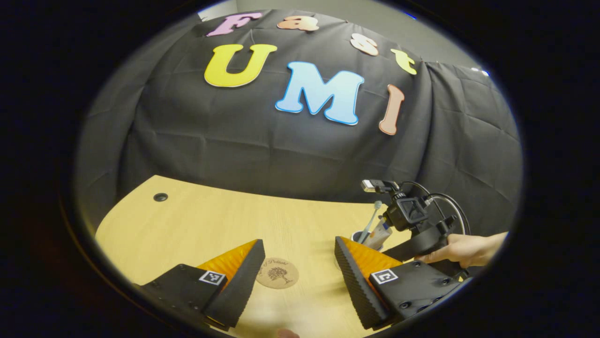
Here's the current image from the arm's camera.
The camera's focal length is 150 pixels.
<question>Depth-wise, the light wooden desk at (188,225) or the spot at (247,191): which comes first?
Options: the light wooden desk at (188,225) | the spot at (247,191)</question>
<answer>the light wooden desk at (188,225)</answer>
<question>Of the spot at (385,78) and the spot at (231,274), which is a longer way from the camera?
Options: the spot at (385,78) | the spot at (231,274)</question>
<answer>the spot at (385,78)</answer>
<question>Estimate the distance from the camera to the spot at (240,133).
Options: 66 cm | 104 cm | 258 cm | 164 cm</question>
<answer>66 cm</answer>
<question>The spot at (418,105) or the spot at (263,236): which one is nearer the camera?
Options: the spot at (263,236) | the spot at (418,105)</question>
<answer>the spot at (263,236)</answer>
<question>I want to know how far the spot at (206,185) is from the camera.
Options: 138 cm | 72 cm</question>
<answer>72 cm</answer>
<question>The light wooden desk at (188,225) to the spot at (263,236), how far?
Options: 15 cm | 6 cm | 24 cm | 9 cm</question>
<answer>24 cm</answer>
<question>Determine the distance from the spot at (206,185) to the spot at (385,78).
Options: 36 cm | 55 cm | 128 cm | 84 cm</question>
<answer>128 cm</answer>
